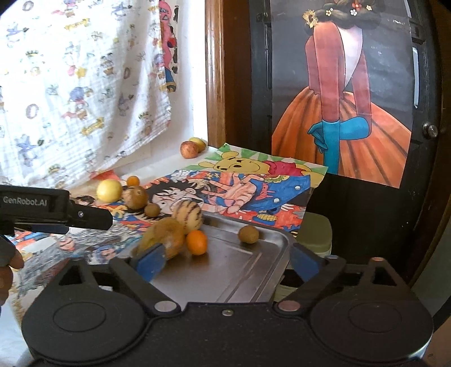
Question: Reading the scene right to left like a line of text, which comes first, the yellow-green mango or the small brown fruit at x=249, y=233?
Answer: the small brown fruit

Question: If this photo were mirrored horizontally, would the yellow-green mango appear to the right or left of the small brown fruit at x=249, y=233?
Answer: right

